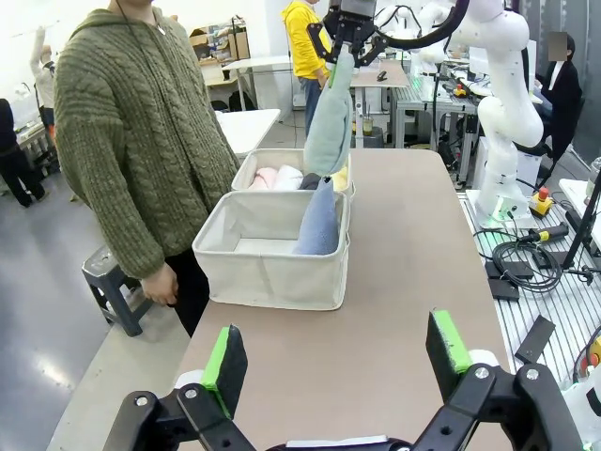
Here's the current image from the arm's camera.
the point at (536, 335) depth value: 25.9 inches
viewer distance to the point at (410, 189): 38.3 inches
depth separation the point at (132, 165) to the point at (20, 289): 55.9 inches
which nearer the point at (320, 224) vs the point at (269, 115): the point at (320, 224)
